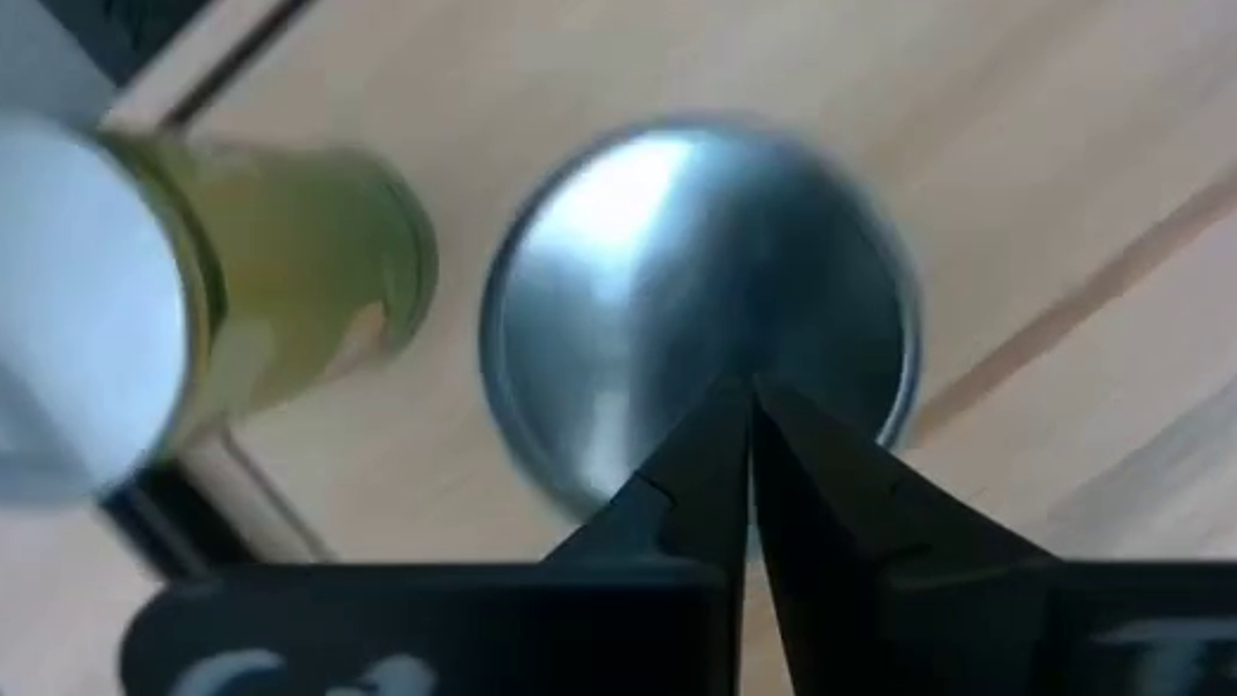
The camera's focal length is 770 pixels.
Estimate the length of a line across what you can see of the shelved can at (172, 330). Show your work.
Actual size ≈ 5.8 cm
Endpoints: (172, 138), (172, 454)
Size in the image = 454 - 138 = 316 px
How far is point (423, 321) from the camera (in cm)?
22.7
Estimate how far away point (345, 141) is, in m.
0.22
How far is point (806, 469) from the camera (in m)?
0.08
